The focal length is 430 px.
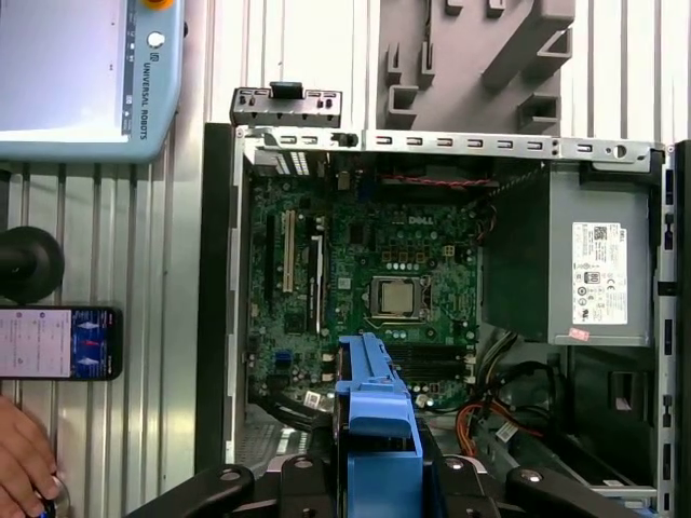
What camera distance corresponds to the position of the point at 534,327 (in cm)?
34.2

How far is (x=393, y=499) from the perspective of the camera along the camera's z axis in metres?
0.116

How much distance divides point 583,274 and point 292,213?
0.897ft

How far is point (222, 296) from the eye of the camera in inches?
11.83

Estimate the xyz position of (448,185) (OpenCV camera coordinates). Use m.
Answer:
(0.080, -0.062, 0.332)

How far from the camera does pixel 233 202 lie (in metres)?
0.306

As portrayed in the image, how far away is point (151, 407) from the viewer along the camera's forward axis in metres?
0.468

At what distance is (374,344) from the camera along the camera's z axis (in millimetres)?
202

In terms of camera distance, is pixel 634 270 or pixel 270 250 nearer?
pixel 634 270

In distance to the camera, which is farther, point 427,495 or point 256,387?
point 256,387

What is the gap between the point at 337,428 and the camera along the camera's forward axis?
0.129m

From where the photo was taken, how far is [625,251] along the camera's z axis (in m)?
0.323

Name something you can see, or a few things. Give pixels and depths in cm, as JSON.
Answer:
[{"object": "power supply", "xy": [599, 280], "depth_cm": 32.2}]

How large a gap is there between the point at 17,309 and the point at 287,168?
33.0 cm

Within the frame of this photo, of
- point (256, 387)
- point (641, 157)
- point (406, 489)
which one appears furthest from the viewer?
point (256, 387)

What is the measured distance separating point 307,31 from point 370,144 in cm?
25.8

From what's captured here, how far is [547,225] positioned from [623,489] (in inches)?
8.01

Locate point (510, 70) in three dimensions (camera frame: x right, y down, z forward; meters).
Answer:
(0.171, -0.202, 0.440)
